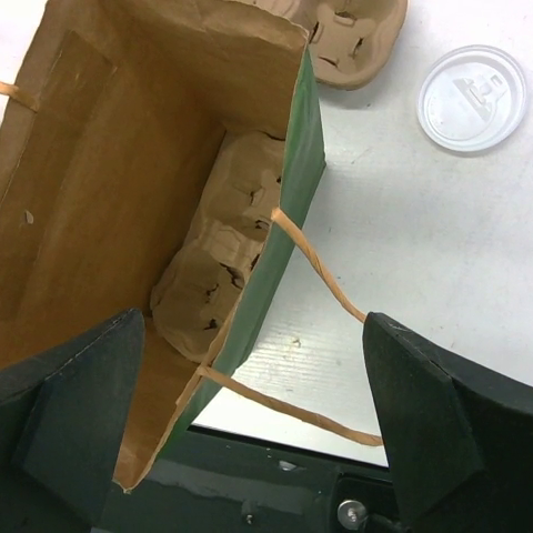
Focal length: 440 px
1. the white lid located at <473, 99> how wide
I'd put it at 9.3 centimetres.
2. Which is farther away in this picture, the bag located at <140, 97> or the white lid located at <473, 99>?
The white lid.
